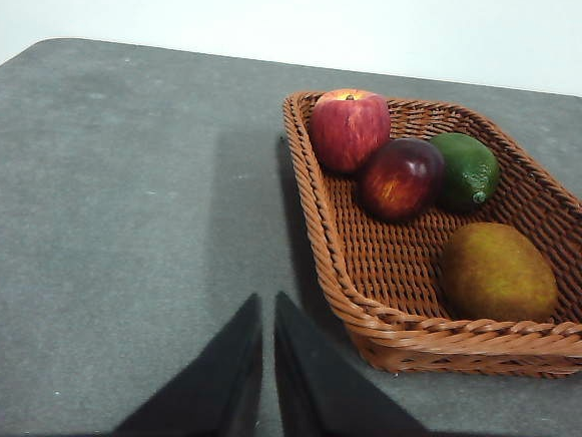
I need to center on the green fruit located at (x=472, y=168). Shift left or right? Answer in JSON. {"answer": "right"}
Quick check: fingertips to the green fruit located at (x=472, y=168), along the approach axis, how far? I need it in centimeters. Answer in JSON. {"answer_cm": 22.9}
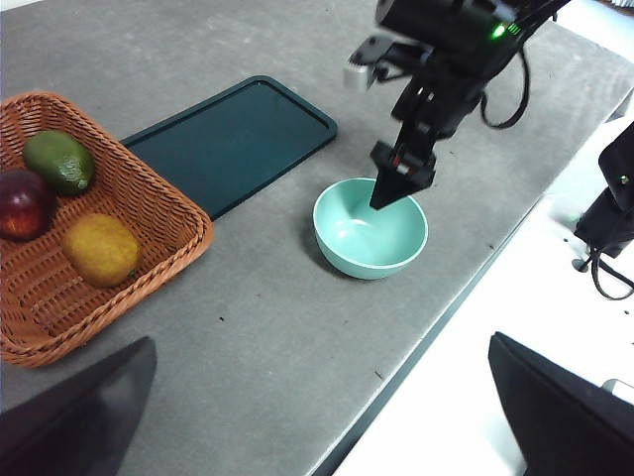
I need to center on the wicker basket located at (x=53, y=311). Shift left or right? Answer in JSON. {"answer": "left"}
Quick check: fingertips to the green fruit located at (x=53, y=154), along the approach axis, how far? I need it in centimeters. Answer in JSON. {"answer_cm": 34.5}
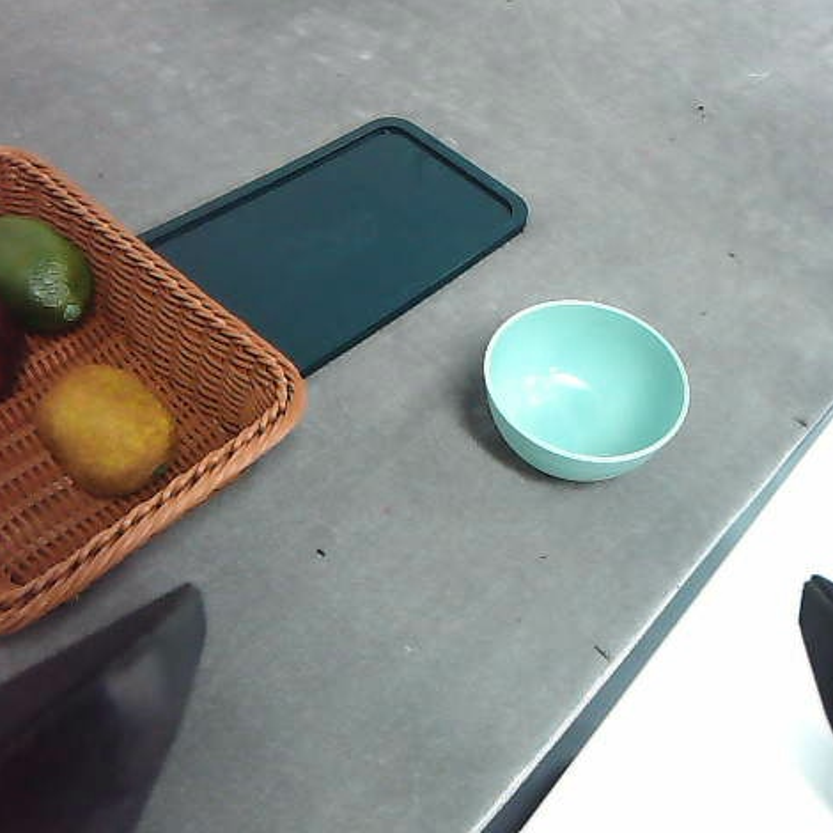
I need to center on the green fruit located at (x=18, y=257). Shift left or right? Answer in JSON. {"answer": "left"}
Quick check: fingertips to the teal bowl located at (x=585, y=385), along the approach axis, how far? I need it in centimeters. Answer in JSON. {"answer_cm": 37.7}
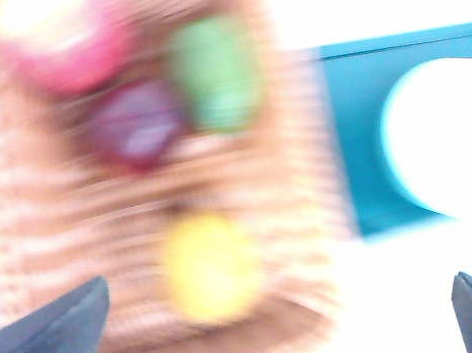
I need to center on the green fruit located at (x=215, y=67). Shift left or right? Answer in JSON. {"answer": "left"}
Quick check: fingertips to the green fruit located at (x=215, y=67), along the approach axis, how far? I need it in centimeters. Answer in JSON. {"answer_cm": 20.8}
